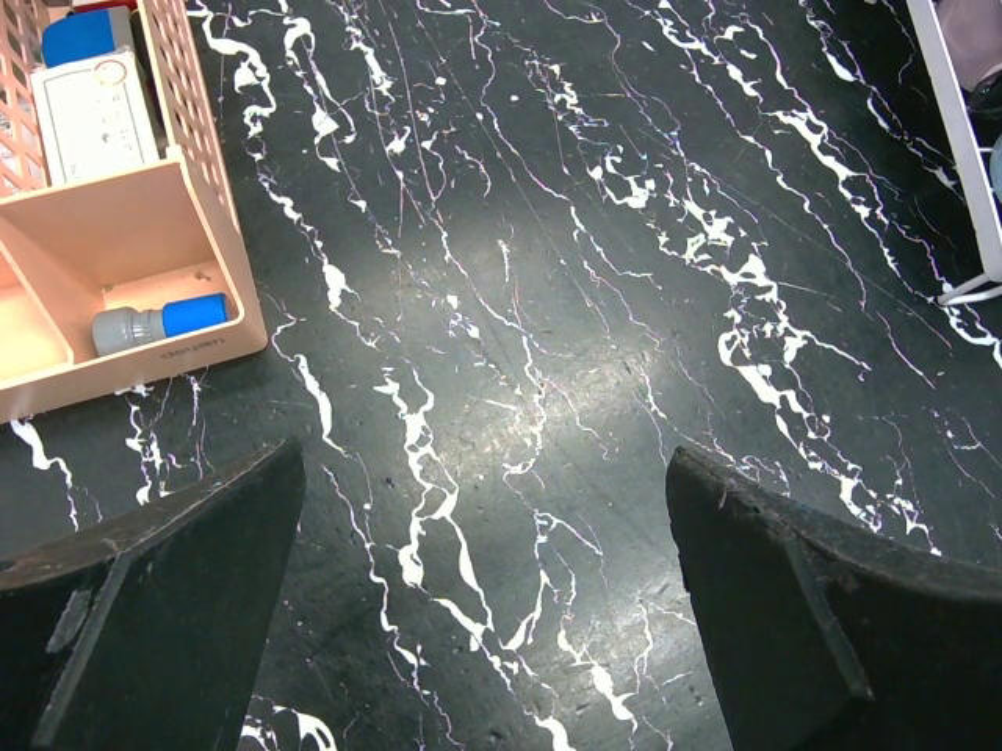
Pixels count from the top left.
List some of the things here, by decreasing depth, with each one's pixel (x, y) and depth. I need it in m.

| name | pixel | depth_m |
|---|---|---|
| white box | [94, 119] | 0.328 |
| peach plastic organizer | [149, 235] | 0.309 |

